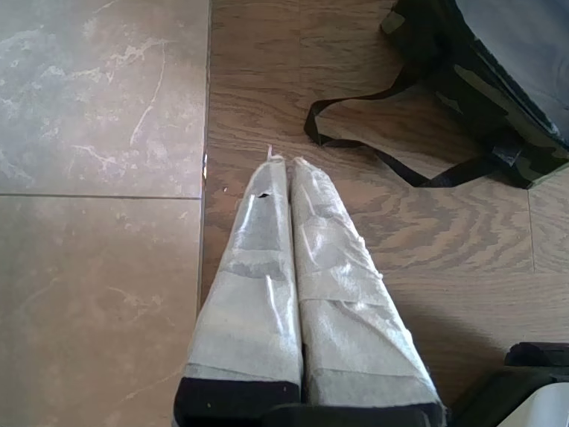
From the lens, the bag at pixel <538, 51> is about 71 cm away.
From the lens, point <263, 81> is about 69 cm away.
The bag at pixel <538, 51> and point <28, 298> are 78 cm apart.
Along the camera's viewing axis, point <486, 270> is 67 cm out.
Point <375, 73> lies at roughly 70 cm from the camera.
Looking through the camera, point <103, 197> is about 64 cm away.
